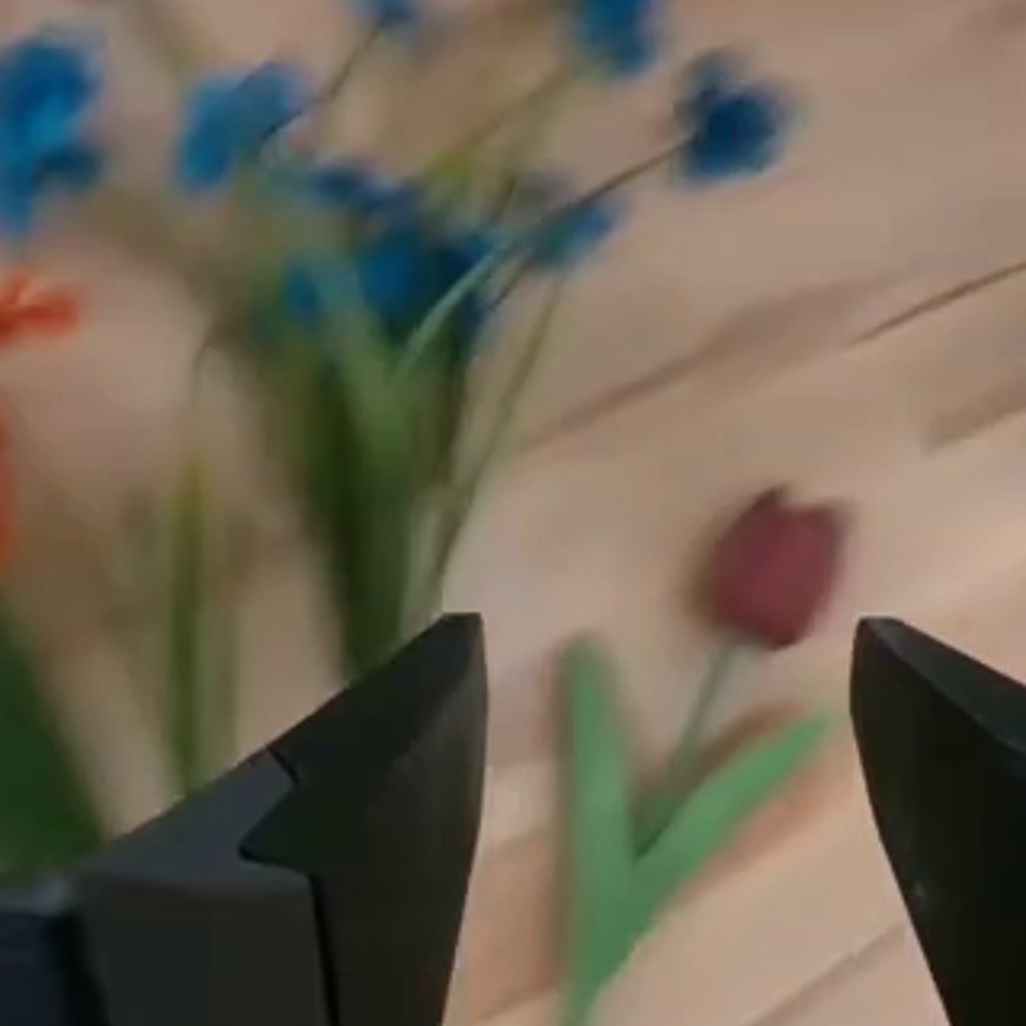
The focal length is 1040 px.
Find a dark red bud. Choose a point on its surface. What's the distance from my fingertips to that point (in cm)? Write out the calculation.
Where the fingertips would meet: at (676, 663), depth ~ 11.0 cm
Dark red bud: at (771, 569), depth ~ 35.6 cm
Ahead = object depth - fingertip depth = 35.6 - 11.0 = 24.6 cm
Right of the fingertips ~ 5.5 cm
Down from the fingertips ~ 1.1 cm
Straight-line distance = sqrt(ahead**2 + right**2 + down**2) = sqrt(24.6**2 + 5.5**2 + 1.1**2) = 25.2 cm
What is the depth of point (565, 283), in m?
0.339
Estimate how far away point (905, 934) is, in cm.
38.3
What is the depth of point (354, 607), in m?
0.301
